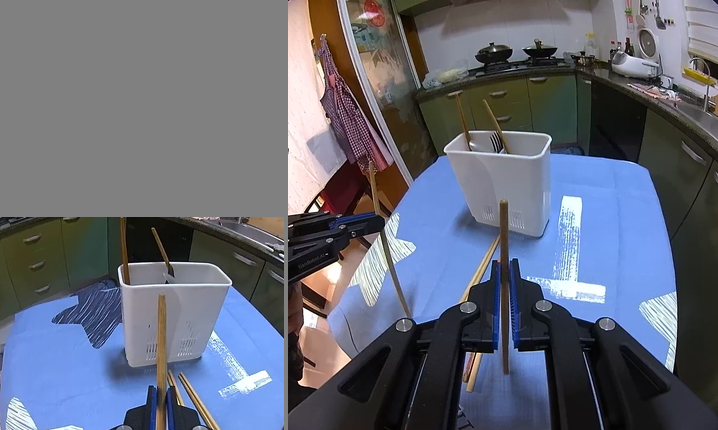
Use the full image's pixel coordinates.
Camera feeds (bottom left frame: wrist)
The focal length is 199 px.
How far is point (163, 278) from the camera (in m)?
0.269
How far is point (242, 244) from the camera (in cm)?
72.9
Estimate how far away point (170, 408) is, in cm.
10.0
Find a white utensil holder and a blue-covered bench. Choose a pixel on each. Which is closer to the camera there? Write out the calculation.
White utensil holder: at (173, 313), depth ≈ 25.4 cm
Blue-covered bench: at (59, 365), depth ≈ 31.5 cm
Compare the depths: 25.4 < 31.5
Answer: white utensil holder
